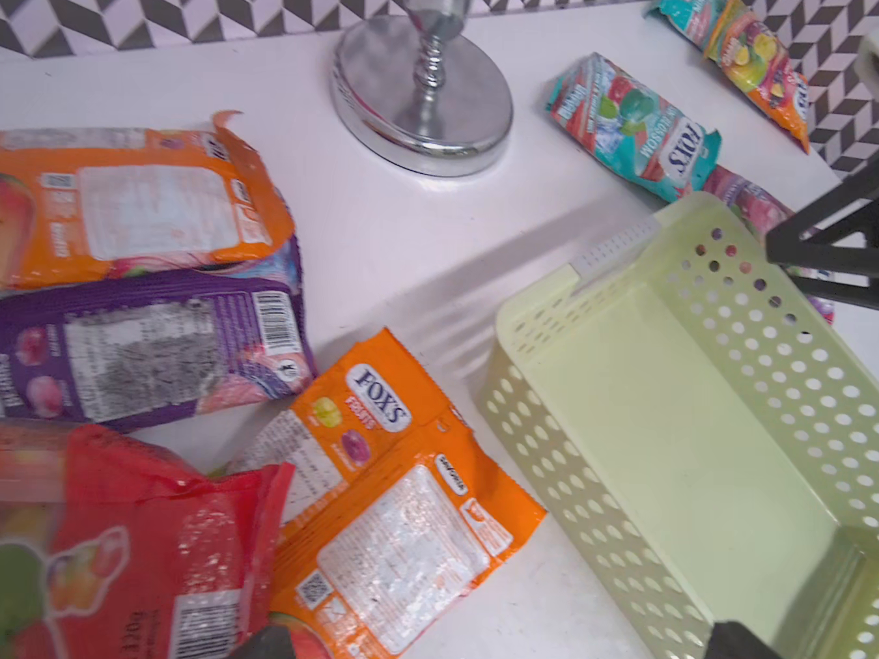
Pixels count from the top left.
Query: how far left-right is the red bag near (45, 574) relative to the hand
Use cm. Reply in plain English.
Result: Best guess: 14.9 centimeters left.
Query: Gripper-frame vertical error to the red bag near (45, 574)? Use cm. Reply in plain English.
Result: In the tool frame, the vertical correction needed to align with the red bag near (45, 574) is 3.4 centimeters down.
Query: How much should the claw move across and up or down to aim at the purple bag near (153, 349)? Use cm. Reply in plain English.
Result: Roughly 16.0 centimeters left and 0.5 centimeters up.
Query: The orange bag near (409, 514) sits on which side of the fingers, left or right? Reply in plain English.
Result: My answer: left.
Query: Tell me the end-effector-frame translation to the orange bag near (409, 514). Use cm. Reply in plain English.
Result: It's 3.3 centimeters left, 6.4 centimeters down and 10.4 centimeters forward in the gripper's frame.
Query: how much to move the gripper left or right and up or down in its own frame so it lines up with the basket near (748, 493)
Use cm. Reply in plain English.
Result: Aligning the claw with the basket near (748, 493) in the tool frame takes 19.1 centimeters right and 11.5 centimeters down.
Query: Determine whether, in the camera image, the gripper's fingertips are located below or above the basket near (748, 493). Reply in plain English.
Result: In the camera image, the gripper's fingertips are below the basket near (748, 493).
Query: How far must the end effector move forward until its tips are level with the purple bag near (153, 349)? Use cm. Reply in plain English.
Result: About 13.8 centimeters, forward only.
